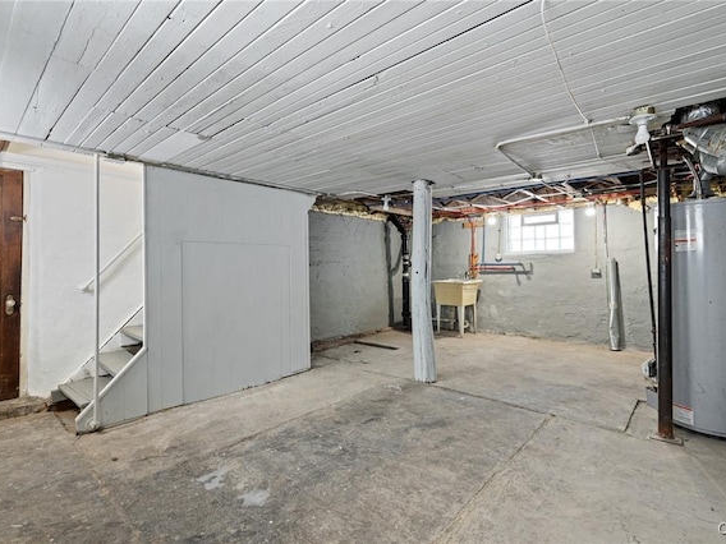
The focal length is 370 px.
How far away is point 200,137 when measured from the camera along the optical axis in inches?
106

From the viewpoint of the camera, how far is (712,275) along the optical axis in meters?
2.56

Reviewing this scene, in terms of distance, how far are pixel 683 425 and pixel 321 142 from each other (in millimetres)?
3408

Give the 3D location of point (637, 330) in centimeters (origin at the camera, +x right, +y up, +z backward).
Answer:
(396, -84, -535)

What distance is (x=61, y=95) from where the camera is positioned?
6.63ft

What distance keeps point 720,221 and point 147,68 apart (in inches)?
143

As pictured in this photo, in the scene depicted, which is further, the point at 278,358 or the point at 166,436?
the point at 278,358

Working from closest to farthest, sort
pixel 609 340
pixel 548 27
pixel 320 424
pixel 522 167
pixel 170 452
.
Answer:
pixel 548 27 < pixel 170 452 < pixel 320 424 < pixel 522 167 < pixel 609 340

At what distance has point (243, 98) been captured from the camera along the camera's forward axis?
211 cm

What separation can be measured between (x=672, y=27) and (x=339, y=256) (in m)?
5.07

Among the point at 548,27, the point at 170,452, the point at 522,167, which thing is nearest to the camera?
the point at 548,27

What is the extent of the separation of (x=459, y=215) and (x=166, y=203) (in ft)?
16.8

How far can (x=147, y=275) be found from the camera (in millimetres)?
3169

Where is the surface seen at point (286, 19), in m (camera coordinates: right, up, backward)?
(-0.30, 0.99, -1.44)

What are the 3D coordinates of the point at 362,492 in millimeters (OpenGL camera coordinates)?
(-4, -1212, -2027)

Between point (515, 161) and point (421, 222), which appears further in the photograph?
point (421, 222)

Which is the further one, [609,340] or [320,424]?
[609,340]

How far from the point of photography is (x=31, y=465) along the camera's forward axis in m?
2.32

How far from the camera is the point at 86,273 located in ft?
11.4

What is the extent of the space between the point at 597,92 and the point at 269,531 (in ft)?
9.39

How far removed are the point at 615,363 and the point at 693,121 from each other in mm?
3422

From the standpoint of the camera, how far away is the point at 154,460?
7.81ft

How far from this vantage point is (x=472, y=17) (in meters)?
1.44
